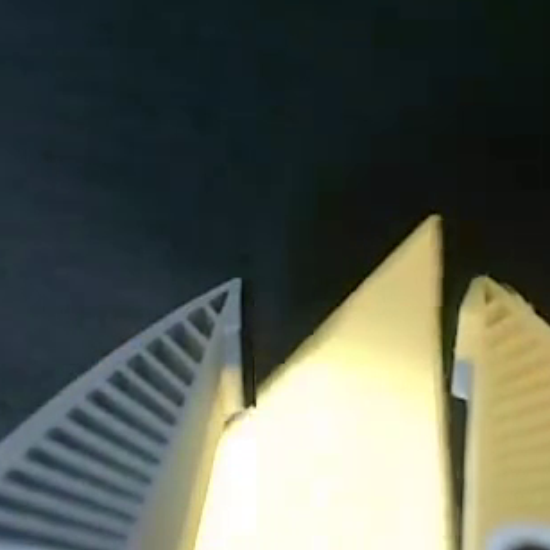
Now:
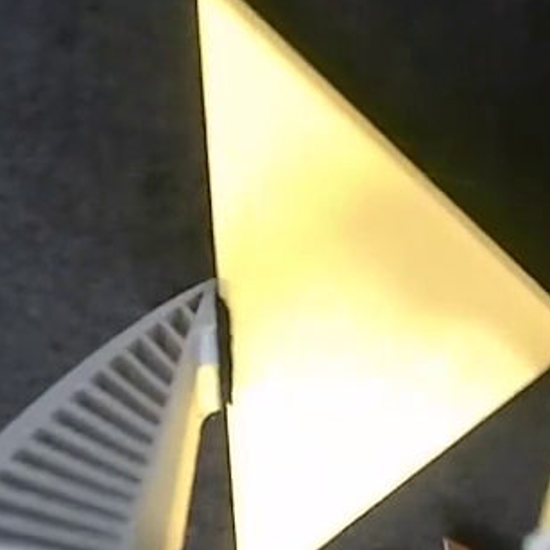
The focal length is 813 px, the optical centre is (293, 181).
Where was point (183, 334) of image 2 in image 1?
on the gripper
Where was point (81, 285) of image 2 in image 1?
hidden
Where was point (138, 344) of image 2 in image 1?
on the gripper
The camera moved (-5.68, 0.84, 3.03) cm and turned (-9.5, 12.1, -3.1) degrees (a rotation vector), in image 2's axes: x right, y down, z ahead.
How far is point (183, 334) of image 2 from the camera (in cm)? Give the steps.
In image 1: it moves with the camera, so can't triangulate
Depth by eye ≈ 11.3 cm
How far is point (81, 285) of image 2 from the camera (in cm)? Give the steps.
In image 1: hidden, so can't triangulate
Depth by eye ≈ 12.0 cm
